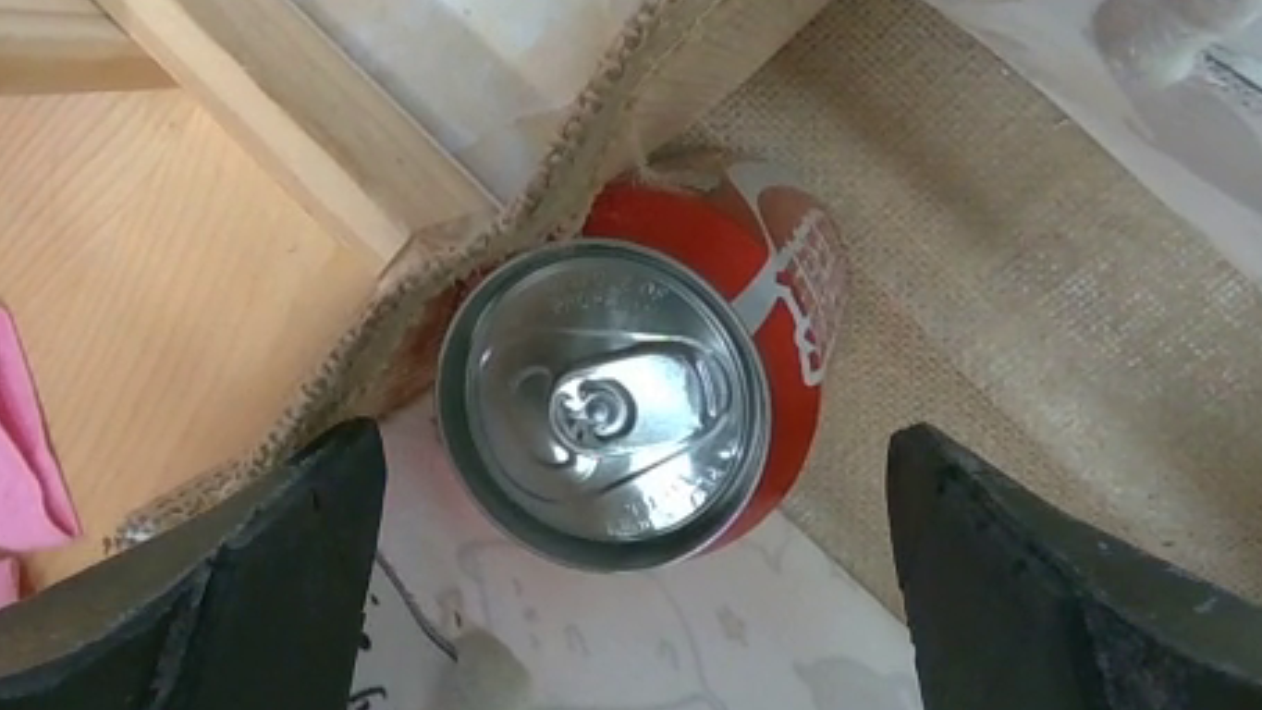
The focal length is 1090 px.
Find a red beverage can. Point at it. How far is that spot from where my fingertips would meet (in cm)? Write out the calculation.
Where the fingertips would meet: at (636, 454), depth ≈ 14.9 cm
Red beverage can: at (631, 375), depth ≈ 16.1 cm
Forward = object depth − fingertip depth = 16.1 − 14.9 = 1.2 cm
Right of the fingertips ≈ -0.1 cm
Down from the fingertips ≈ -1.0 cm
Total distance = √(forward² + right² + down²) = √(1.2² + (-0.1)² + (-1.0)²) = 1.6 cm
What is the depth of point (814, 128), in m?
0.260
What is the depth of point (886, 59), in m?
0.252
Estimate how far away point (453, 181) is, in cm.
27.0
